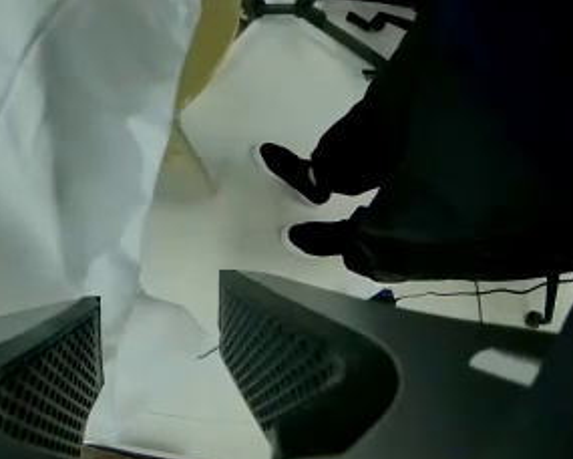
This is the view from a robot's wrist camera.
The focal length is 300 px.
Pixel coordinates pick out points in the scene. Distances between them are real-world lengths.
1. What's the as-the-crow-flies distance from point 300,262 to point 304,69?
73.2 cm
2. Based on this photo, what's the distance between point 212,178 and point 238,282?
90.6 cm
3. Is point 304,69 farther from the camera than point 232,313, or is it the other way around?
Point 304,69
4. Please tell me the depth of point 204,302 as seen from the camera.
90.8 cm
